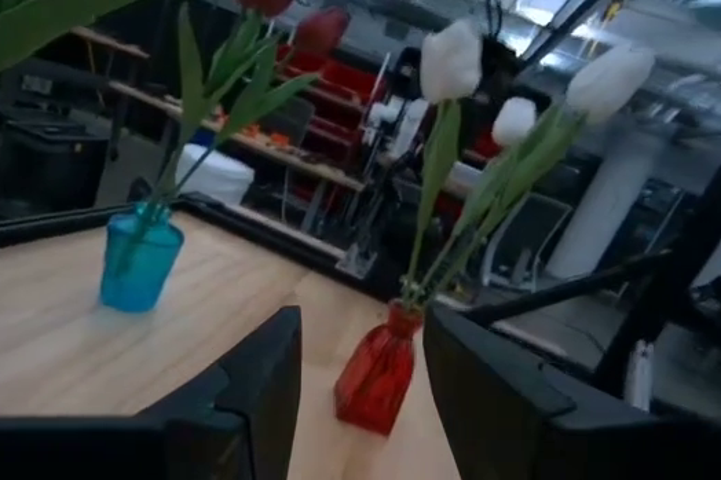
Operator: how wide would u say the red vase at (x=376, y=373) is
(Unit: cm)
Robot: 5.5
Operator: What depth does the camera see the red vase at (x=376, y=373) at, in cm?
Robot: 38.0
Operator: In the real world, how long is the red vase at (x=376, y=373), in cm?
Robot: 11.1
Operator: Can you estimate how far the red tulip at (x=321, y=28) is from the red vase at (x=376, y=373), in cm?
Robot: 29.5
